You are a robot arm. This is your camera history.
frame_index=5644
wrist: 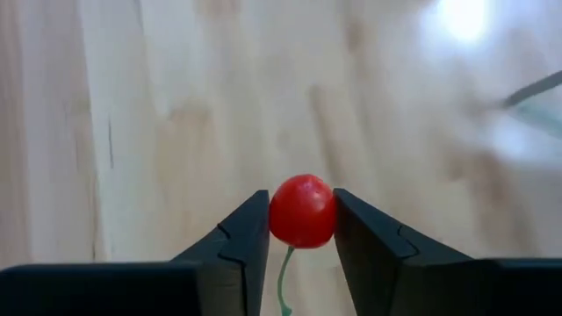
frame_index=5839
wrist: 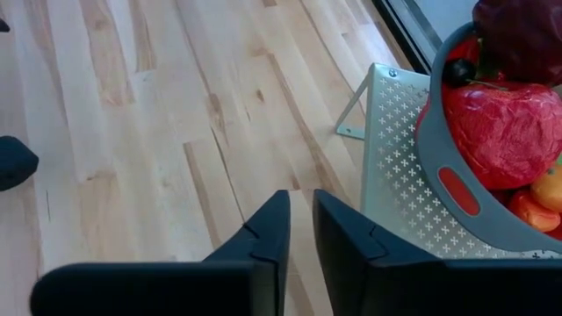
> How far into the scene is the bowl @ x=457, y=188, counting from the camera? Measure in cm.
17.9 centimeters.
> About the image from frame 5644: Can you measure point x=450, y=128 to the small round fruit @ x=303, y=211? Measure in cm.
Best guess: 24.2 centimeters.
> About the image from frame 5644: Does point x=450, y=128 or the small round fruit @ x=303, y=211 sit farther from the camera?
Point x=450, y=128, it's more distant.
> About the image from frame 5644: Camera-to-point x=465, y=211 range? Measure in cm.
About 25.9 centimeters.
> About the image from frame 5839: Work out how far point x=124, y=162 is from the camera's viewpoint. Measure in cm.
That's 36.4 centimeters.
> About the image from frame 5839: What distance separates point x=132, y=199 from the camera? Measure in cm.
That's 35.0 centimeters.
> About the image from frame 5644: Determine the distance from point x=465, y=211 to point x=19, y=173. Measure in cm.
About 35.8 centimeters.
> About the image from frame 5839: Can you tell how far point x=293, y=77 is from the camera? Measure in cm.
Close to 45.1 centimeters.
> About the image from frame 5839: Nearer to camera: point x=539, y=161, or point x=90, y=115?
That would be point x=539, y=161.
